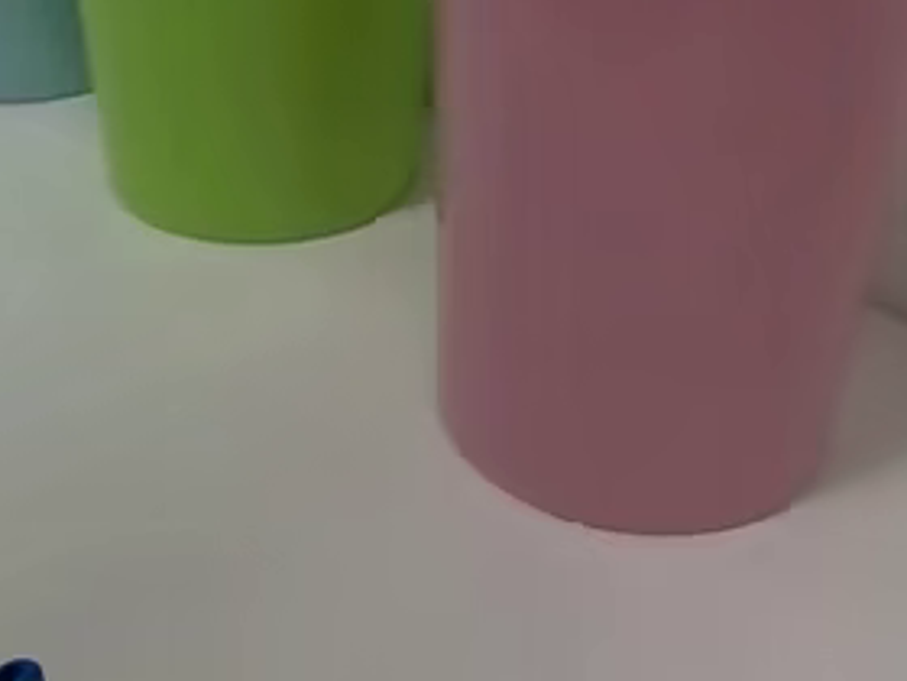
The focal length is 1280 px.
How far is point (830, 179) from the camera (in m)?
0.35
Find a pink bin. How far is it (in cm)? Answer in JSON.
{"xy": [678, 59], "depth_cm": 32.6}
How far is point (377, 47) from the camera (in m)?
0.54
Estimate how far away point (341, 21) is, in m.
0.52
